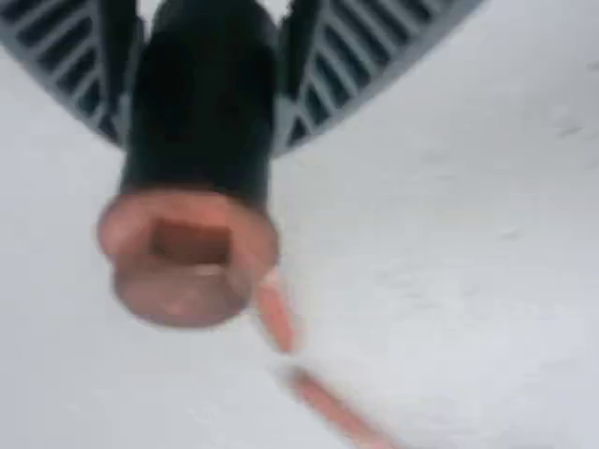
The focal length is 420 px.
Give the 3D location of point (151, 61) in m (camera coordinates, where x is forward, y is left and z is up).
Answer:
(0.068, 0.026, 0.026)

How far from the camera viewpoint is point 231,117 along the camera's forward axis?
6.5 centimetres

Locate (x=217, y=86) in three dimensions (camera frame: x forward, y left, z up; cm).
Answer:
(6.6, 1.4, 2.1)

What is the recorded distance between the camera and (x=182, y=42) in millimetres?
68

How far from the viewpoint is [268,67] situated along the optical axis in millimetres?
72

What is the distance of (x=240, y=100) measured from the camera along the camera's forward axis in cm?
6.7

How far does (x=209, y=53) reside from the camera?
6.8cm

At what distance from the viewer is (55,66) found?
0.063 meters

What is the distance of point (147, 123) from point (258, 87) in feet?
0.061

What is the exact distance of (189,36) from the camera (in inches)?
2.70

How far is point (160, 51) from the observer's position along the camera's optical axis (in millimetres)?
68
